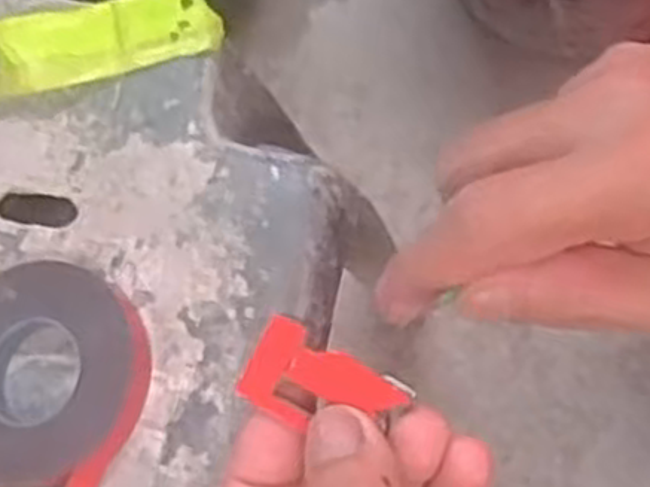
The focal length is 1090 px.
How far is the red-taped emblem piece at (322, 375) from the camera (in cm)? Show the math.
Endpoints: (266, 326), (407, 410)
True size ~ 4.1 cm
Size in pixels = sqrt((407 - 266)**2 + (410 - 326)**2) = 164 px
Depth = focal length * true size / size in pixels = 1090 * 4.1 / 164 = 27.2 cm
